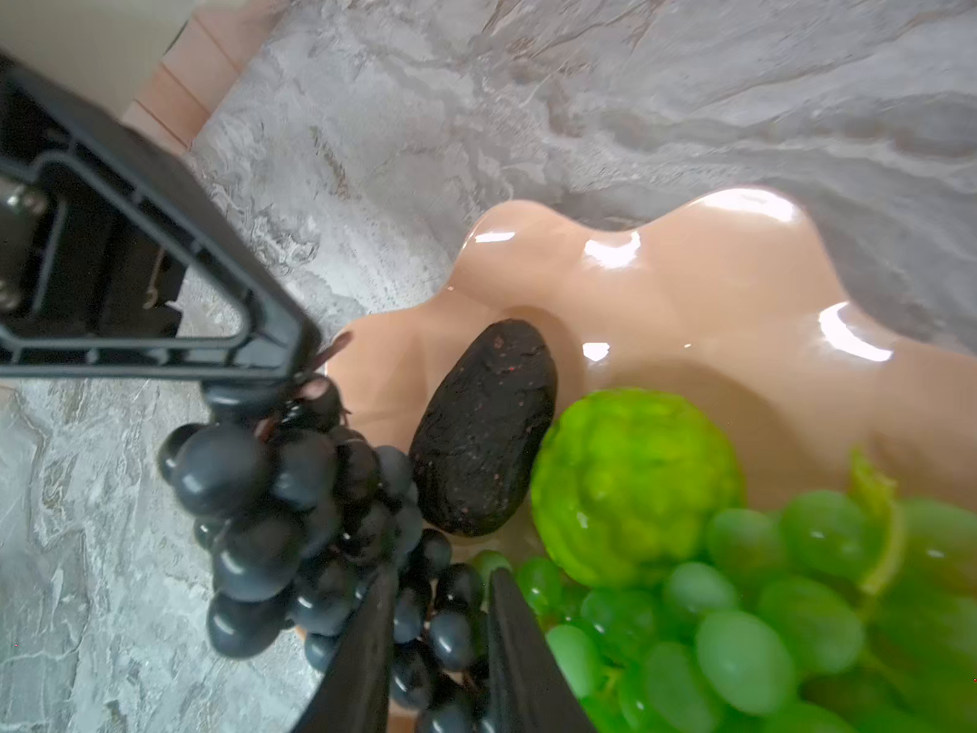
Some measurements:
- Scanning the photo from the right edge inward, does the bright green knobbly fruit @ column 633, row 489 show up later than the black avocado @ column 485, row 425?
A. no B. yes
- A.
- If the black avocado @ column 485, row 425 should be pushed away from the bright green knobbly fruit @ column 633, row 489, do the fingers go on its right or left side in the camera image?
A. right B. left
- A.
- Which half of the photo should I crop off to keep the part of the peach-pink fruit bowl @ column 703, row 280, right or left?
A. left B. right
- A.
